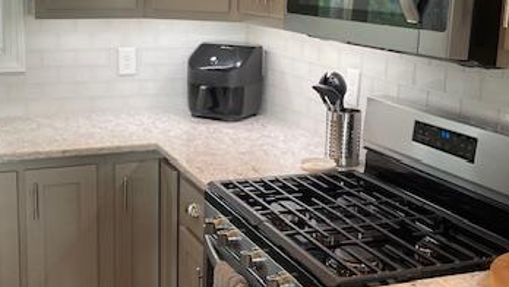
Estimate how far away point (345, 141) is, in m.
2.268
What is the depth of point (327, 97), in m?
2.242
